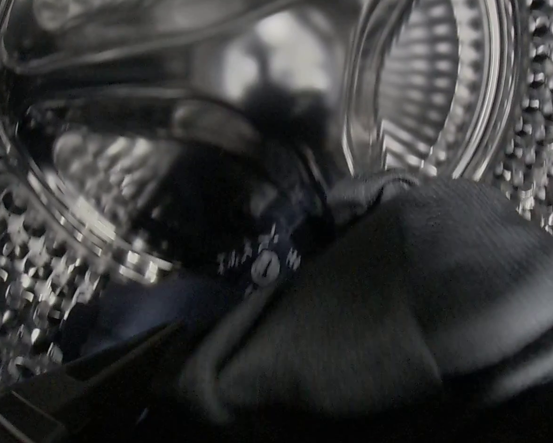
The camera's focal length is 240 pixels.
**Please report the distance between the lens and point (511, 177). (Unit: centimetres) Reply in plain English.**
From the lens, point (511, 177) is about 19.8 cm away.

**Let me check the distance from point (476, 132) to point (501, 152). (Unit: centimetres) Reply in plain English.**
Taking depth into account, point (476, 132) and point (501, 152) are 3.8 cm apart.

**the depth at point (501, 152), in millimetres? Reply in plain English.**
Along the camera's viewing axis, point (501, 152) is 204 mm out.

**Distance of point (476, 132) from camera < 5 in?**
No.

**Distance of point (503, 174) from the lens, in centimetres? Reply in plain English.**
From the viewpoint of this photo, point (503, 174) is 20.6 cm away.

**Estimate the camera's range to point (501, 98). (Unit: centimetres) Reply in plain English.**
From the viewpoint of this photo, point (501, 98) is 18.4 cm away.

